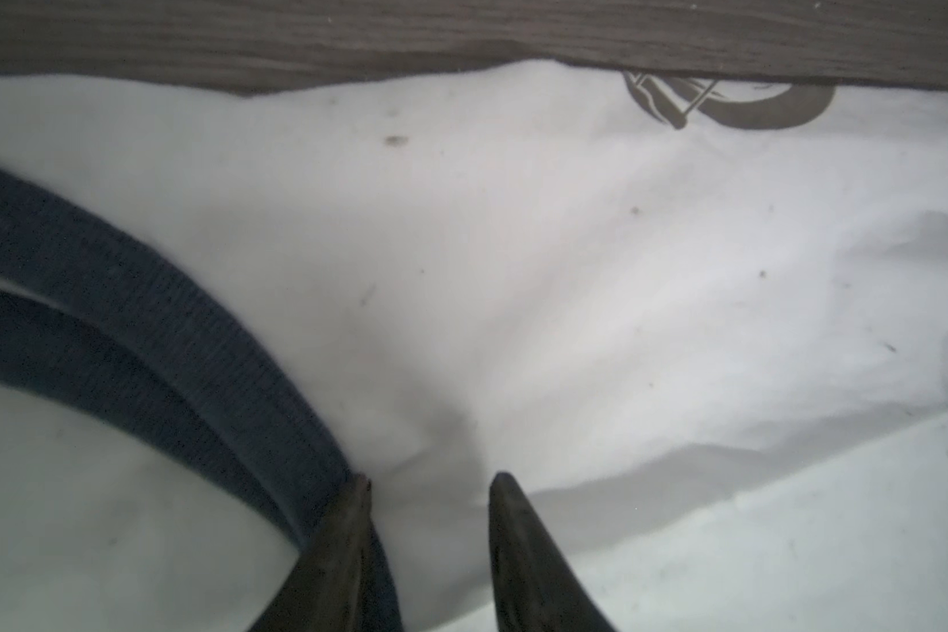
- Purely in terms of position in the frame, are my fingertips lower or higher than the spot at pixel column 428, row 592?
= higher
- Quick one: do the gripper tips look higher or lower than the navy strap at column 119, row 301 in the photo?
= lower
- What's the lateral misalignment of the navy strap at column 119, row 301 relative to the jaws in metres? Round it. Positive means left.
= 0.06
